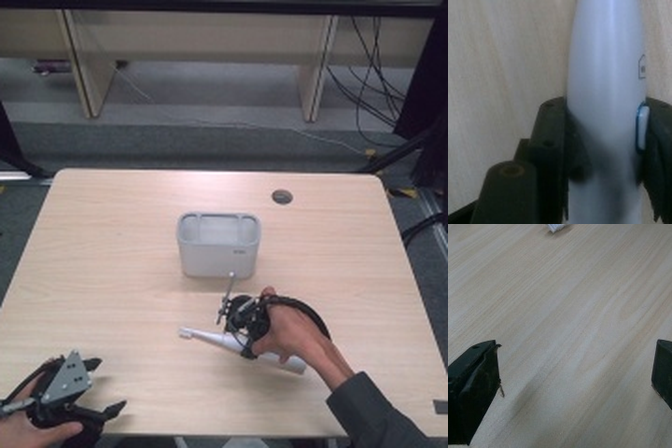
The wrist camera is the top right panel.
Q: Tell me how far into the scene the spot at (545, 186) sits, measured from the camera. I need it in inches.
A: 2.9 inches
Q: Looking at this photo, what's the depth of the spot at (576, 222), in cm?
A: 9.3 centimetres
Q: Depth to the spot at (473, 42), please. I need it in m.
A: 0.109 metres
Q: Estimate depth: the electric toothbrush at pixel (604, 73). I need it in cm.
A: 8.1 centimetres
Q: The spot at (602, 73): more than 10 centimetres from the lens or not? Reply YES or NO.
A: NO
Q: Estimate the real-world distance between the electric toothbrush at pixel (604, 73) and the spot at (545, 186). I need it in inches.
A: 1.3 inches
